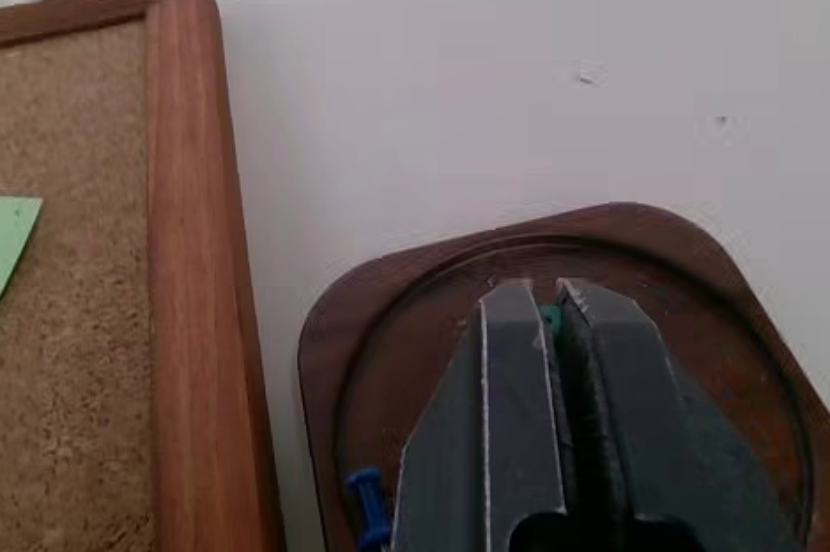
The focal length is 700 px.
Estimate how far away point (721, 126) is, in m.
0.18
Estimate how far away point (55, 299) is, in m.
0.14
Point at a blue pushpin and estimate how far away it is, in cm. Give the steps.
Pixel: (365, 480)
Edge pixels: (361, 470), (377, 550)
Size in the image = √((377 − 361)² + (550 − 470)²) = 82 px
Real size ≈ 1.3 cm
Distance from the camera = focal length × real size ÷ size in the image = 700 × 1.3 ÷ 82 = 11.1 cm
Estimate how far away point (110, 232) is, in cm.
15.5
